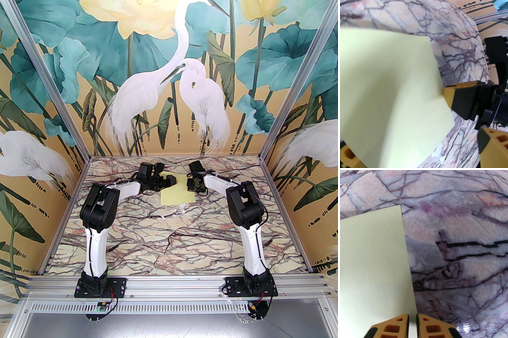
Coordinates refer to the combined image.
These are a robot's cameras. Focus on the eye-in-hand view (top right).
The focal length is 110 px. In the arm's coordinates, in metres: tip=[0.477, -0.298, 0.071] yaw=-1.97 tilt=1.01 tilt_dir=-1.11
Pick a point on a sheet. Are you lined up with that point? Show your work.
Sheet: at (389, 91)
Spot straight below the gripper: (397, 122)
Offset right in the picture ≈ -0.014 m
Offset up in the picture ≈ 0.040 m
Picture right, in the arm's axes = (cos(yaw), sin(yaw)) = (cos(-1.97), sin(-1.97)) = (-0.389, -0.921)
Picture up, in the arm's axes = (-sin(yaw), cos(yaw)) = (0.921, -0.389)
Move = offset right × picture right + offset up × picture up = -0.014 × (-0.389, -0.921) + 0.040 × (0.921, -0.389) = (0.042, -0.003) m
Goal = tip + move = (0.477, -0.298) + (0.042, -0.003) = (0.519, -0.301) m
Length of the move = √(0.042² + (-0.003)²) = 0.042 m
Lined up (within 0.02 m)? 0.042 ≥ 0.02, so no
